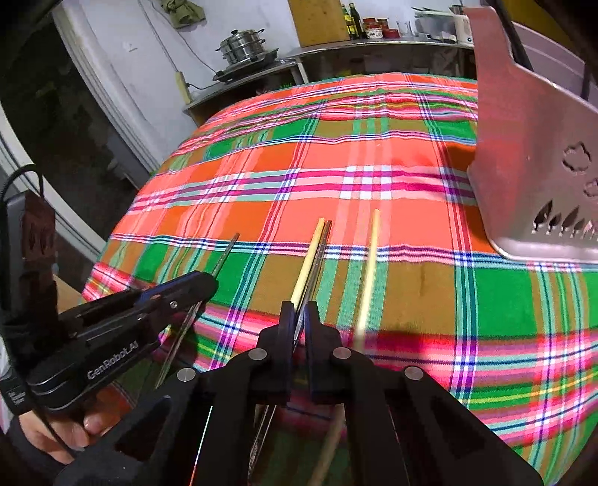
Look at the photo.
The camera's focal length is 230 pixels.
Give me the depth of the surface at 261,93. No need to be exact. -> 104 centimeters.
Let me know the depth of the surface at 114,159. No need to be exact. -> 177 centimeters.
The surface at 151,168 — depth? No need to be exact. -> 113 centimeters.
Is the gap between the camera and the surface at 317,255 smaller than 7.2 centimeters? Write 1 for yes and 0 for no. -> 0
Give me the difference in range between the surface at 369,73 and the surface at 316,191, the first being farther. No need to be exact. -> 84 centimeters.
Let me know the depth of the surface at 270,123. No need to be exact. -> 29 centimeters.
